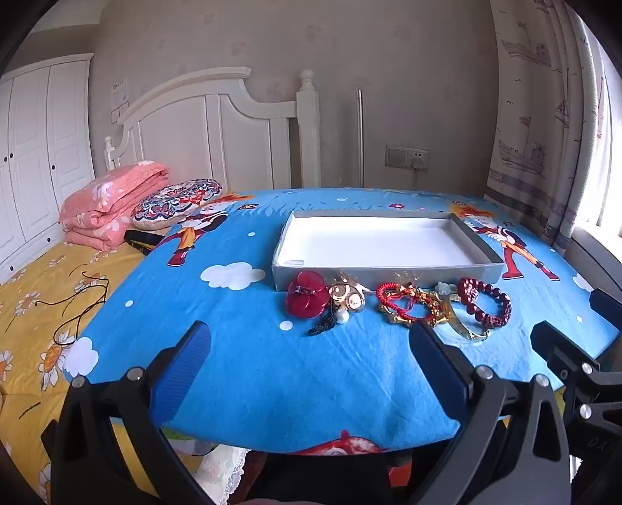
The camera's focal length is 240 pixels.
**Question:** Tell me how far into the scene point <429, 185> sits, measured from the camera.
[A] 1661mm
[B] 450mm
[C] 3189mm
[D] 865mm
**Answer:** [D]

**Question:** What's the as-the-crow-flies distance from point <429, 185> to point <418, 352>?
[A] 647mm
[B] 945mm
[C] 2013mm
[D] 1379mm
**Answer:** [B]

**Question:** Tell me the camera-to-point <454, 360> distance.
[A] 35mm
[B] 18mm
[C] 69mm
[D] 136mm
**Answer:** [C]

